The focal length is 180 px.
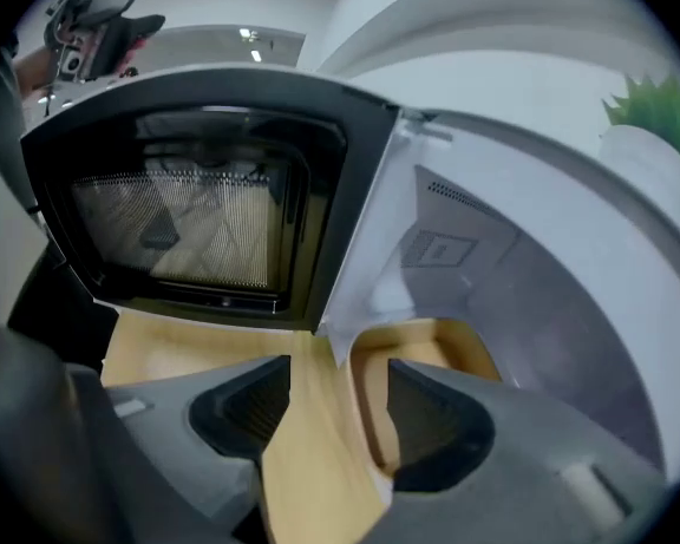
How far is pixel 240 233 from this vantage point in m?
0.16

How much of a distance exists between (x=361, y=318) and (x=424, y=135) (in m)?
0.24

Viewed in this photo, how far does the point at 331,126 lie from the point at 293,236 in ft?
0.32

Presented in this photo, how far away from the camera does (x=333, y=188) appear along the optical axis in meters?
0.13

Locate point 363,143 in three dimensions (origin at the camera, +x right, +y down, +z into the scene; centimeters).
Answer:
(1.6, -9.1, 10.9)

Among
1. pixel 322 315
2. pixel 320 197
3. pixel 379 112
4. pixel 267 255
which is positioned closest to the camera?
pixel 379 112

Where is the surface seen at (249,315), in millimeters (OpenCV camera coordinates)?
(-120, 58, 219)

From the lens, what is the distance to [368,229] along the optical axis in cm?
17.7

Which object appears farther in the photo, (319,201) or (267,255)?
(267,255)

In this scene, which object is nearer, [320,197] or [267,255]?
[320,197]

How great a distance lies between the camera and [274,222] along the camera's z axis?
0.15 m

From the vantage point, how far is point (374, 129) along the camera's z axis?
4.06 inches

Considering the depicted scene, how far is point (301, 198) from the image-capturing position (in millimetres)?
137

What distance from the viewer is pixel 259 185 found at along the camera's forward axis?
0.13 metres

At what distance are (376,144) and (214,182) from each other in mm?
131

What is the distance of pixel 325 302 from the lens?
22.8 cm

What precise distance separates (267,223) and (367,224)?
0.10 meters
